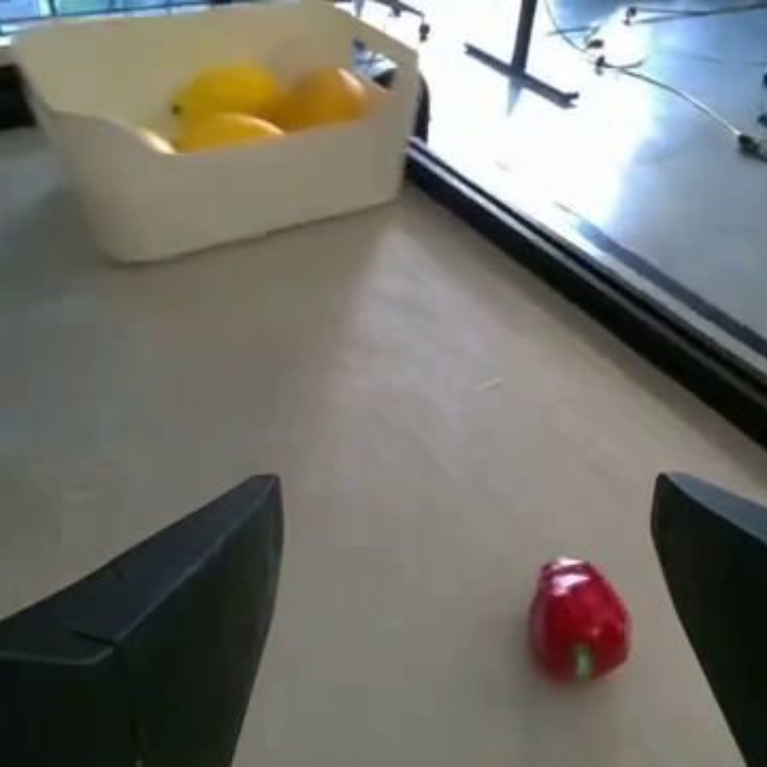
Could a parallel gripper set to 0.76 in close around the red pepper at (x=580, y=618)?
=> No.
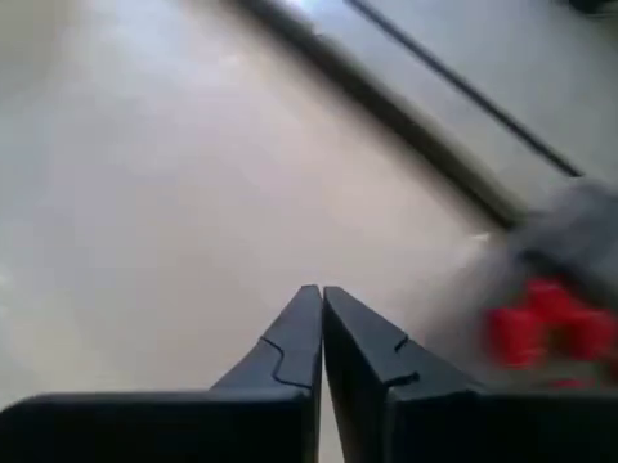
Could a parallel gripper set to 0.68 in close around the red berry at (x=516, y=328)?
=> No.
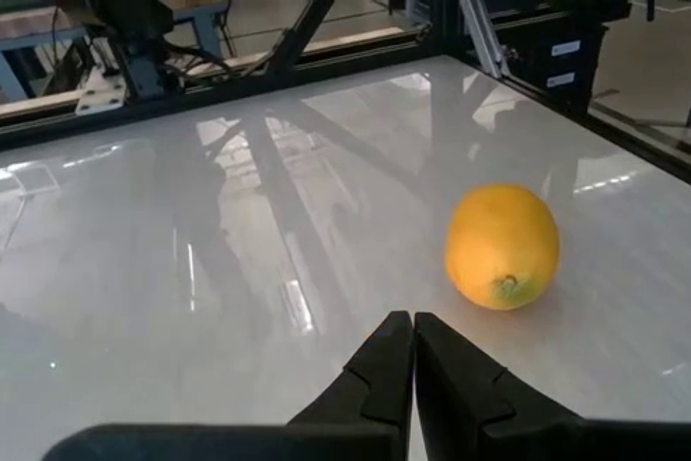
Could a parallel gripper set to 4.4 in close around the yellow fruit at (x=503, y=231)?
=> Yes.
